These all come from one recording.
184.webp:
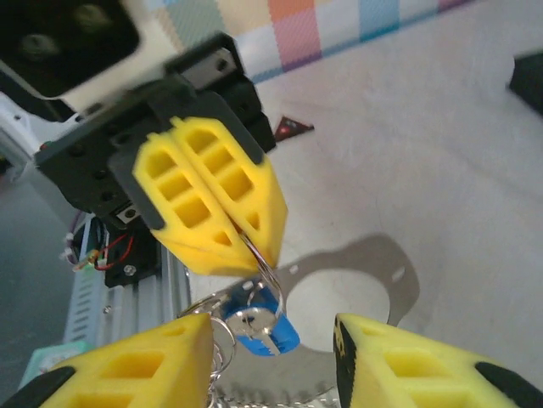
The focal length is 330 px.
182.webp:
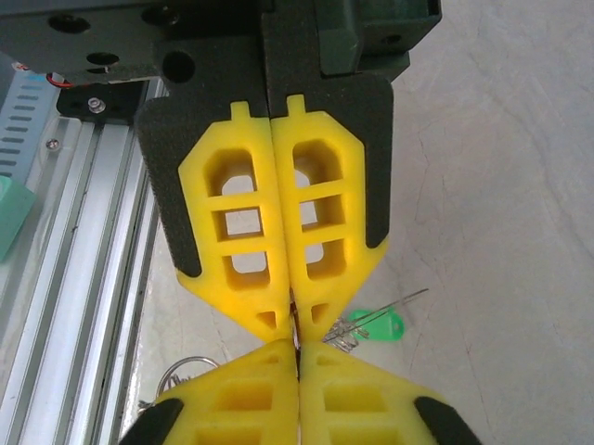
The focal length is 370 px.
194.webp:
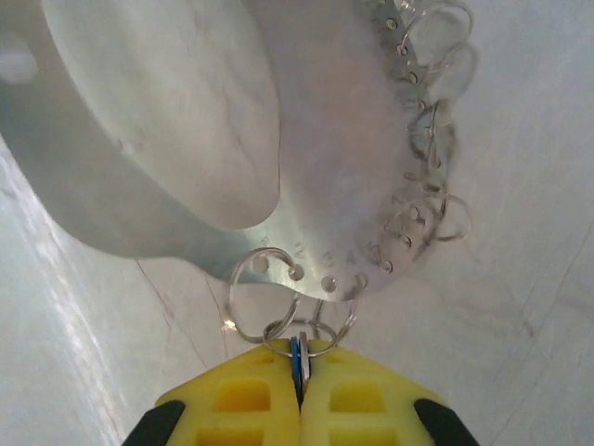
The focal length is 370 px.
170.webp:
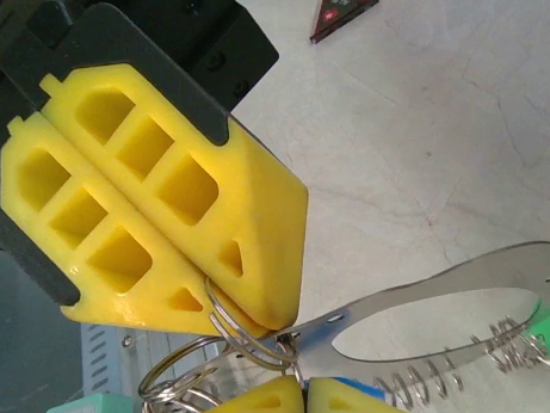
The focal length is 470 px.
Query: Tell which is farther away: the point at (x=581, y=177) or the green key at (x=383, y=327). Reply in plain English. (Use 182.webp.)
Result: The point at (x=581, y=177) is deeper.
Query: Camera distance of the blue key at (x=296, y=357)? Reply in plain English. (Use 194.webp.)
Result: The camera is 7.9cm from the blue key at (x=296, y=357).
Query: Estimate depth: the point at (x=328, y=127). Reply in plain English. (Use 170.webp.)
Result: Estimated at 38.3cm.
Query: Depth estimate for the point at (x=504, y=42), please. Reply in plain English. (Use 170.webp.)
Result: That's 33.5cm.
